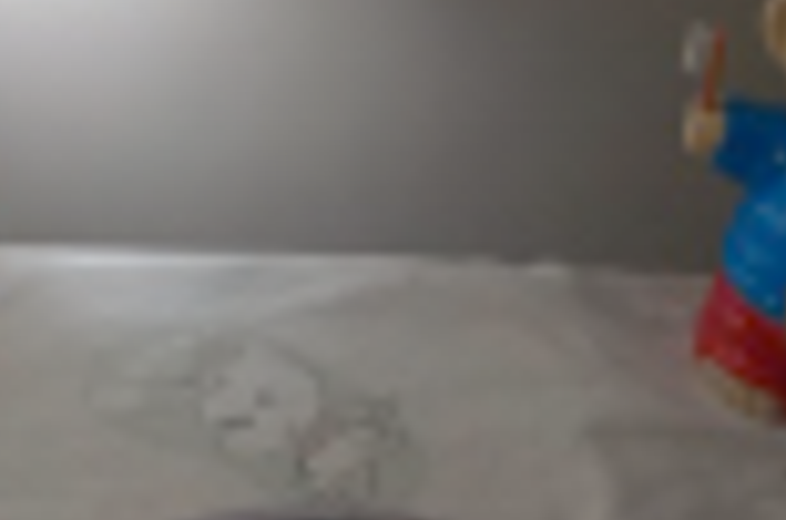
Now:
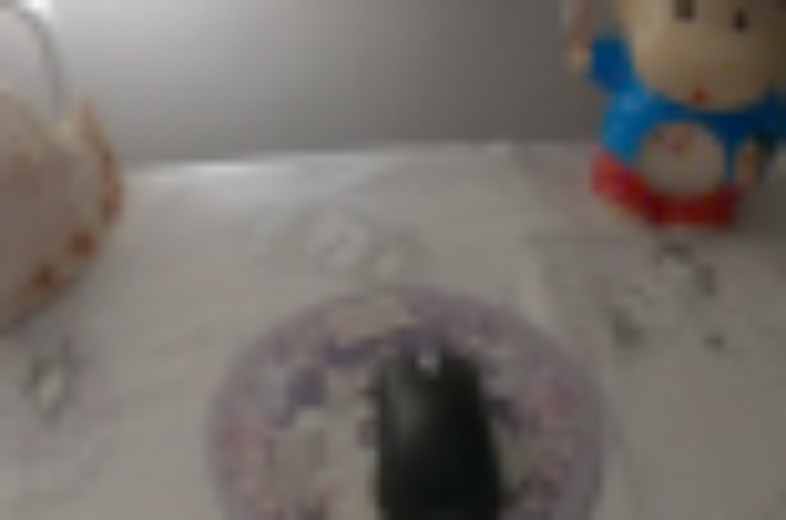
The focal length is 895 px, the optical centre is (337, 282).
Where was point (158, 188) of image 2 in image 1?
out of view
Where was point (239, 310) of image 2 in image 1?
[57, 509]
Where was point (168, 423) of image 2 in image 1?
out of view
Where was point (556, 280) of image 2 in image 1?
[638, 511]
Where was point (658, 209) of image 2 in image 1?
out of view
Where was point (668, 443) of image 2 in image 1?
out of view
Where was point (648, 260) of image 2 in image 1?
out of view
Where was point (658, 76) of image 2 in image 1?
out of view
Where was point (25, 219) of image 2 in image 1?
out of view
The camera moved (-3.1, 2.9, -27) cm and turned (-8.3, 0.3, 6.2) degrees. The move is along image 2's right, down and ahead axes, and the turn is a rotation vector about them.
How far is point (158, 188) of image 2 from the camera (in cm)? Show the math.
In image 1: out of view, so can't triangulate
Depth ~ 67.4 cm
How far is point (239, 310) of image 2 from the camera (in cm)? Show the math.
In image 1: (57, 509)
Lens distortion: too large to triangulate
Depth ~ 58.0 cm
